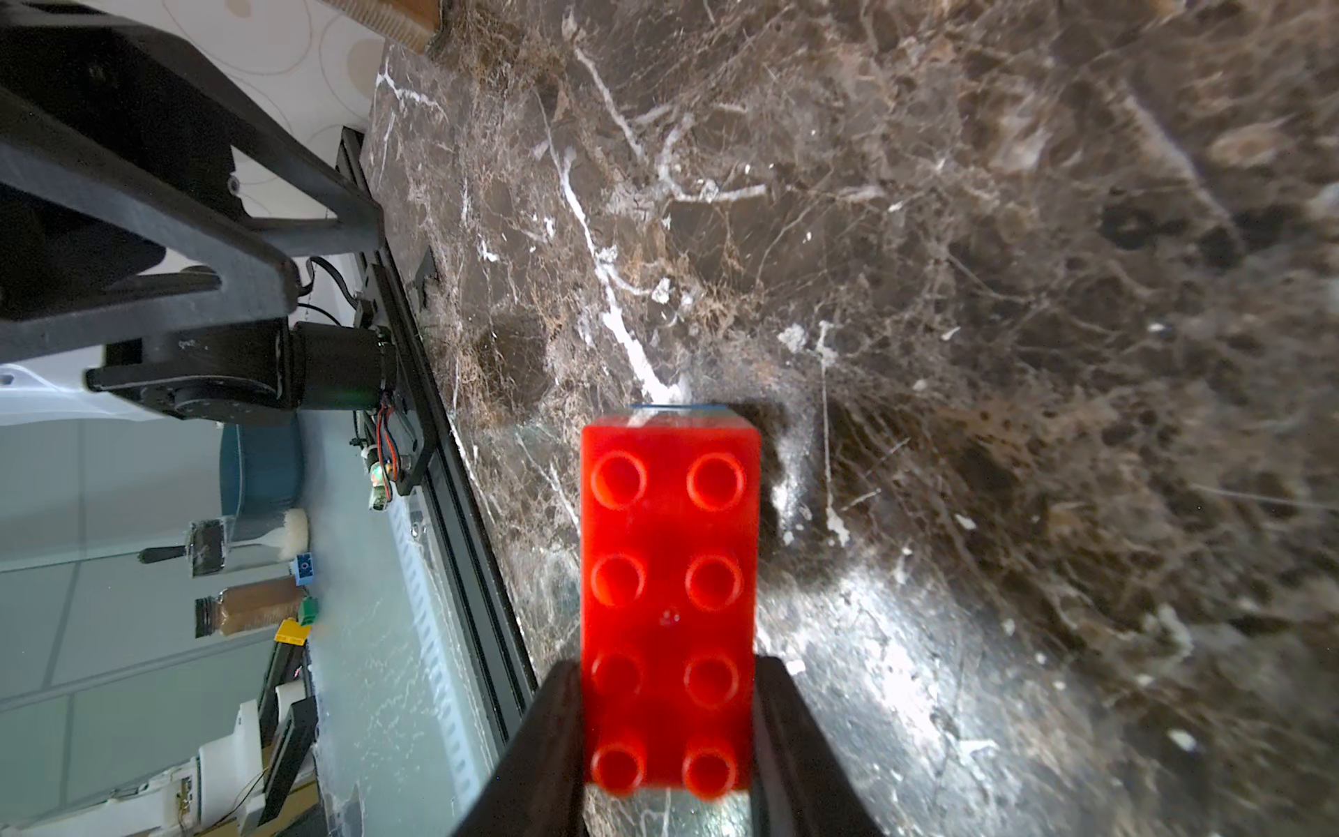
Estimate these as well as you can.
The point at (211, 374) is 0.12 meters above the work surface.
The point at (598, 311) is 0.00 meters above the work surface.
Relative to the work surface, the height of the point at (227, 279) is 0.13 meters.
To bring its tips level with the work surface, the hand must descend 0.07 meters.
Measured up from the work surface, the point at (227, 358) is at 0.11 meters.
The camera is 0.14 meters above the work surface.
